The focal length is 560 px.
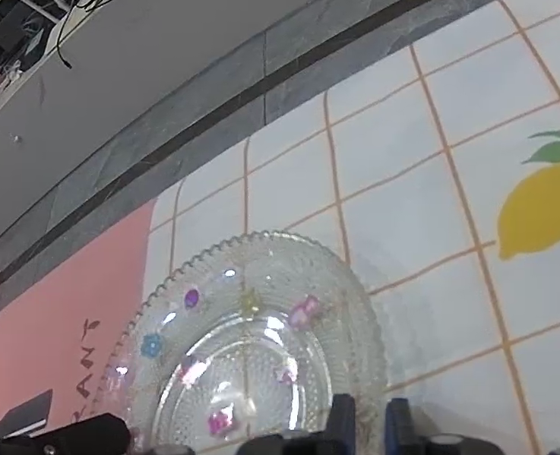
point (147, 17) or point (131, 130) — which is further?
point (131, 130)

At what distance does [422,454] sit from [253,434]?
0.10 m

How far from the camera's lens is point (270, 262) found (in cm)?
20.0

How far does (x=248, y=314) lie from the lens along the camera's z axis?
200mm

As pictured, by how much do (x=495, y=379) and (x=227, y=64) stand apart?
4.167 feet

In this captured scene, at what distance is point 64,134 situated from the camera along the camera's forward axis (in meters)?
1.50

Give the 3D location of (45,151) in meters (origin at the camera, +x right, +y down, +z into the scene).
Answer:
(-0.680, -0.225, 1.543)

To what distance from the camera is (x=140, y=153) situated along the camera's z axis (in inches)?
53.86

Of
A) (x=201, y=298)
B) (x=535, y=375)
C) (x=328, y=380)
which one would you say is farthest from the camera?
(x=201, y=298)

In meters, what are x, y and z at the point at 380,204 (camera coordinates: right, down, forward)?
(0.039, -0.009, 0.221)

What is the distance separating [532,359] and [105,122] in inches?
58.21

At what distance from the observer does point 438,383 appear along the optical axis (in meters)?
0.17

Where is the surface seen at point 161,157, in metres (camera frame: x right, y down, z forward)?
(-0.274, -0.161, 1.288)

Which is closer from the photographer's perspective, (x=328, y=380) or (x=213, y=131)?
(x=328, y=380)

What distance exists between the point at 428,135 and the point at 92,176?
4.614ft

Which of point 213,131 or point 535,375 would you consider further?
point 213,131

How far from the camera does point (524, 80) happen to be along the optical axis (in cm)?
20.8

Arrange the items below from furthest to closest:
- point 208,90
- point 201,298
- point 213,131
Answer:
point 208,90 → point 213,131 → point 201,298

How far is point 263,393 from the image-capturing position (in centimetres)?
18.4

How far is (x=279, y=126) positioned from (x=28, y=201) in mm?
1609

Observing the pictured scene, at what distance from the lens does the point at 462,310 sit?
0.573ft

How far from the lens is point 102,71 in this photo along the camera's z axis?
136.2 centimetres
